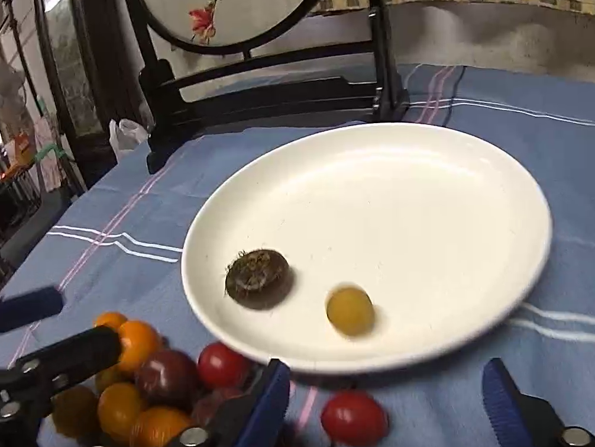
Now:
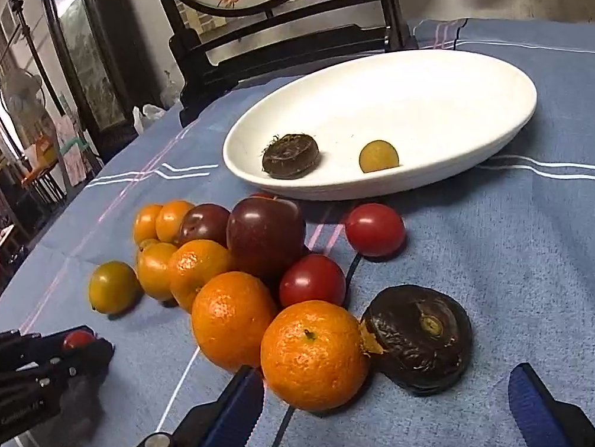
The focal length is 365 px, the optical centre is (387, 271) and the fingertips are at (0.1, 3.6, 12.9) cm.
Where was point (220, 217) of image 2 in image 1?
[184, 373]
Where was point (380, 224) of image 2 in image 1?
[358, 421]
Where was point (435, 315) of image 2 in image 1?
out of view
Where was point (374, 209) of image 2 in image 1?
[351, 403]
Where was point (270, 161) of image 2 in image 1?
[234, 287]
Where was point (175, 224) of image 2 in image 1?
[136, 356]
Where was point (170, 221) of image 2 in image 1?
[130, 347]
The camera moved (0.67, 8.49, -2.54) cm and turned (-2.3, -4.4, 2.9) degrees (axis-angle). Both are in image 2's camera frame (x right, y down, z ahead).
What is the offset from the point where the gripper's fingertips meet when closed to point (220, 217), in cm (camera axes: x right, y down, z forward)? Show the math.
In image 1: (184, 373)
Lens distortion: too large to triangulate
Estimated depth ≈ 20.4 cm
Right of the camera ≈ -10.1 cm
Down from the camera ≈ -3.3 cm
Offset = (right, down, depth) - fingertips = (-10.1, -3.3, 20.4) - (0.1, 3.6, 12.9) = (-10.2, -6.9, 7.5) cm
Would the fingertips close on that exact spot? no
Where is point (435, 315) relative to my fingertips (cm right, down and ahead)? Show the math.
In image 1: out of view, so can't triangulate
Estimated depth ≈ 13.5 cm
Right of the camera = (x - centre x) * depth / focal length = (435 - 387) * 13.5 / 365 = 1.8 cm
Down from the camera = (y - centre y) * depth / focal length = (315 - 271) * 13.5 / 365 = 1.6 cm
Offset = (right, down, depth) - fingertips = (1.8, 1.6, 13.5) - (0.1, 3.6, 12.9) = (1.7, -2.0, 0.6) cm
Would the fingertips close on that exact spot? maybe
